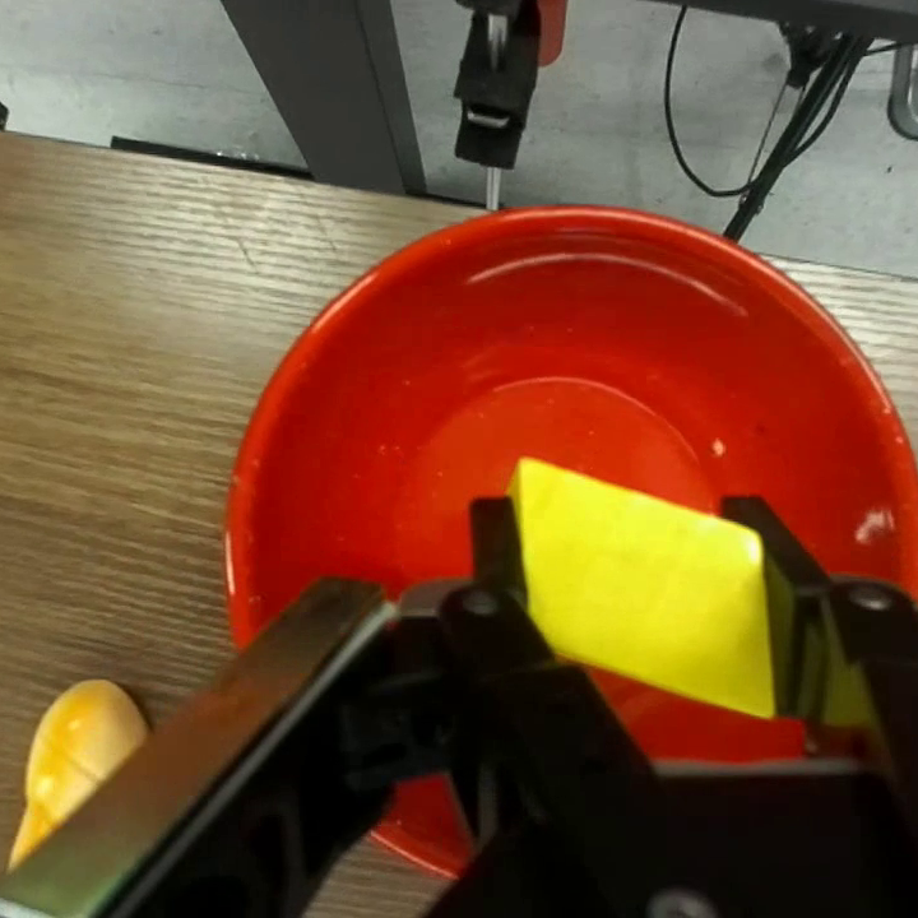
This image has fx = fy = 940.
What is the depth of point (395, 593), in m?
0.266
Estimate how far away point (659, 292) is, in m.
0.244
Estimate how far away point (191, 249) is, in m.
0.285
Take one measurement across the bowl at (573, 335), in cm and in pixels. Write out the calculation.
Real size ≈ 14.9 cm
Edge pixels: (245, 436), (885, 393)
Size in pixels = √((885 - 245)² + (436 - 393)²) = 641 px
